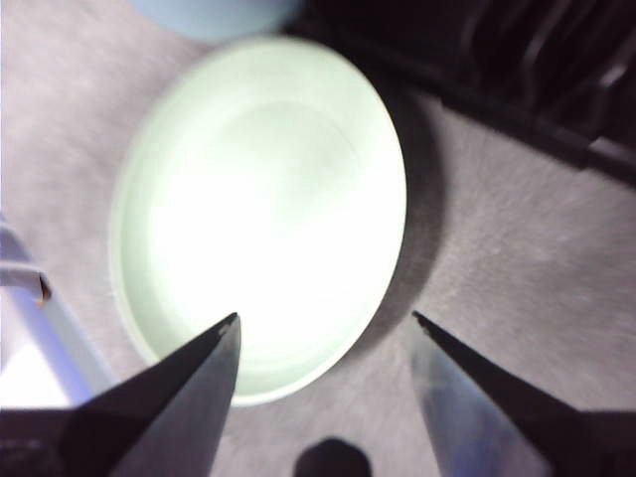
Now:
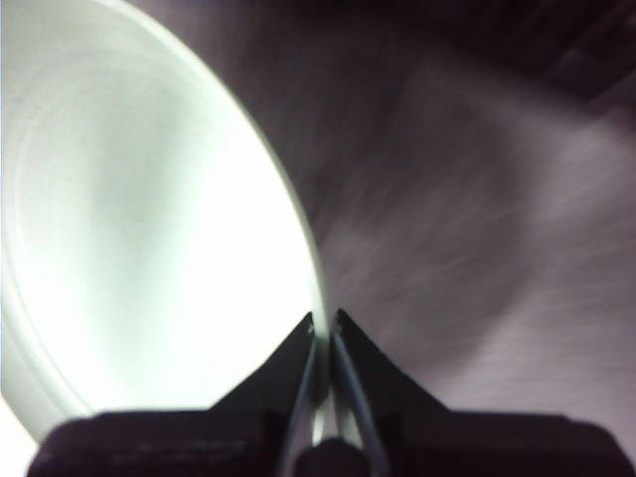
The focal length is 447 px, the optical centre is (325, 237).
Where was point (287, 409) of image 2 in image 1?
on the gripper
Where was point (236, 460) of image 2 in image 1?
on the gripper
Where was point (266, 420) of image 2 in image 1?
on the gripper
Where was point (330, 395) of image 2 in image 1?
on the gripper
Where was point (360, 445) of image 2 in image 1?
on the gripper
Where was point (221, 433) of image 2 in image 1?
on the gripper
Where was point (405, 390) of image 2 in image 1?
on the gripper
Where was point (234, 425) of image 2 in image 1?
on the gripper
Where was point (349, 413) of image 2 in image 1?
on the gripper
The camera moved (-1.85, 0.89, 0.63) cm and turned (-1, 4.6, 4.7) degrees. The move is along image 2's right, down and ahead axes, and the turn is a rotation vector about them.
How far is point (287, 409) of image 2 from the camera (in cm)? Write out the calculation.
Match in image 1: it moves with the camera, so can't triangulate
Estimated depth ≈ 7.9 cm
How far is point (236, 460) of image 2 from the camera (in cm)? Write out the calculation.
Match in image 1: it moves with the camera, so can't triangulate
Estimated depth ≈ 5.3 cm
